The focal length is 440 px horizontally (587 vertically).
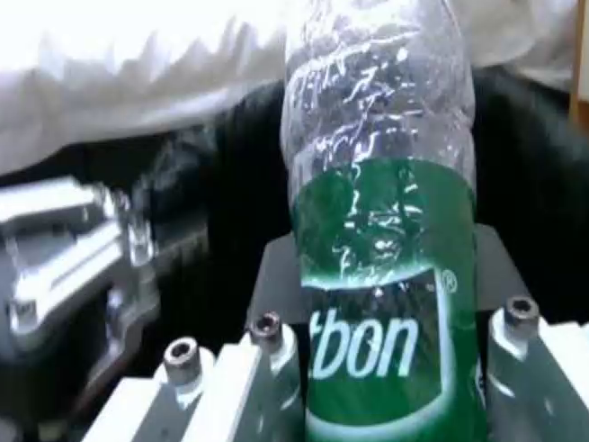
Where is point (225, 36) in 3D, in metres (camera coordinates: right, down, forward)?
(-0.078, -0.158, 0.508)

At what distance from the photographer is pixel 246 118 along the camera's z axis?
0.22m

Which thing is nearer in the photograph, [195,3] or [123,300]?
[123,300]

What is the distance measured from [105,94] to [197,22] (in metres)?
0.11

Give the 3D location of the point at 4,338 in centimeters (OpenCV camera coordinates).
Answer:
(-9.8, 3.0, 16.5)

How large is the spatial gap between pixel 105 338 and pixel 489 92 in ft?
0.59

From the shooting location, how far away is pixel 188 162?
0.21 m

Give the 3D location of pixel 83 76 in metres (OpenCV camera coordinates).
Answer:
(-0.219, -0.113, 0.481)

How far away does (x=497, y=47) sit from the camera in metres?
0.59

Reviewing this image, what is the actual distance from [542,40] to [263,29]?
41.4 centimetres

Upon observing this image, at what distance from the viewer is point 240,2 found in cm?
50.2

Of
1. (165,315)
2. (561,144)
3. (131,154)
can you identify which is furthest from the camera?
(131,154)

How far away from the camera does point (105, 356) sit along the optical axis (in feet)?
0.63

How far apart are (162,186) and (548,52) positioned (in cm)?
64.2

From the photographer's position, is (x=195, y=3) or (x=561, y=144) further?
(x=195, y=3)

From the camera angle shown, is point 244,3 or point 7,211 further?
point 244,3

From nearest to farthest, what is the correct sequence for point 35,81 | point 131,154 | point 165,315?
point 165,315, point 35,81, point 131,154

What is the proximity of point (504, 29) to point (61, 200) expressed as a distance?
1.885 feet

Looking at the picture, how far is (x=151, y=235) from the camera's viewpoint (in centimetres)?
20.7

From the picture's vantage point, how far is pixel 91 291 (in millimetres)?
180

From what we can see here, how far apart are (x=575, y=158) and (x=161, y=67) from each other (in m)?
0.43

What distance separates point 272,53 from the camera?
1.739 ft

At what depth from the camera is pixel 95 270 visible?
0.592 feet
